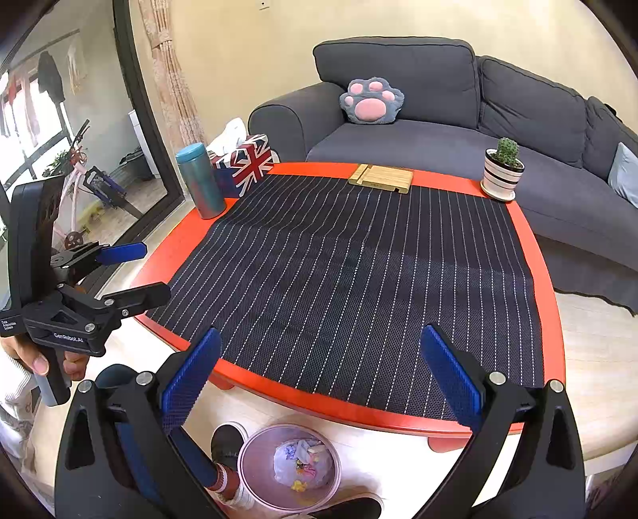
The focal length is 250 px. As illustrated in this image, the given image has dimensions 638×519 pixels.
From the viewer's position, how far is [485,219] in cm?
37.9

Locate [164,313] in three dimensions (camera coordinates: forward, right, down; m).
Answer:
(0.322, -0.239, 0.084)

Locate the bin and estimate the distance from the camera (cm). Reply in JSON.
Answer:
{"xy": [255, 451], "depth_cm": 41.3}

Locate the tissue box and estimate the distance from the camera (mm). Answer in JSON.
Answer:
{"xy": [245, 163], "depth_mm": 513}

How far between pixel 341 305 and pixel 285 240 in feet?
0.494

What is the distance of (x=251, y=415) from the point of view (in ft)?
2.003

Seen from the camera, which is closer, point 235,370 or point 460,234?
point 235,370

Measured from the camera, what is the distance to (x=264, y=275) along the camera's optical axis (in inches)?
13.92

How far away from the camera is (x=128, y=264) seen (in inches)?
46.79

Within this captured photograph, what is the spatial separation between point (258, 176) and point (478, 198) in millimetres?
511

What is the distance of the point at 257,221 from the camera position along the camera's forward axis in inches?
17.50

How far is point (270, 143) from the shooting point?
79.4 centimetres

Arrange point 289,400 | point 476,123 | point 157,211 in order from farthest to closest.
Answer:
point 157,211, point 476,123, point 289,400

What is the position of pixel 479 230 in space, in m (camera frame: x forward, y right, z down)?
(0.360, 0.279, -0.050)

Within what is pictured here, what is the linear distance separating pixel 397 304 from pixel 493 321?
0.132 metres

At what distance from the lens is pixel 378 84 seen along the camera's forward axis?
83.8 cm

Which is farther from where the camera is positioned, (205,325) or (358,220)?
(358,220)

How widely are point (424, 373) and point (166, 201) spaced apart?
1795mm

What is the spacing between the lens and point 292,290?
1.072ft
